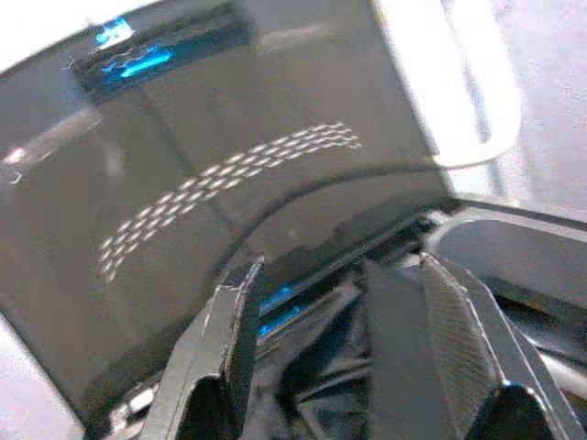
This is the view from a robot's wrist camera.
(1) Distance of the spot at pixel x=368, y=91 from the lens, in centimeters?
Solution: 40.6
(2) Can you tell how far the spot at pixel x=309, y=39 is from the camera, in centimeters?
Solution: 38.2
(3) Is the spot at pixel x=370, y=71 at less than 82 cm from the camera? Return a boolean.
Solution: true
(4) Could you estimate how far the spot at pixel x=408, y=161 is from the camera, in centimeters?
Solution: 42.4
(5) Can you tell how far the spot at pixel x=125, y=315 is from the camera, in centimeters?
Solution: 35.5
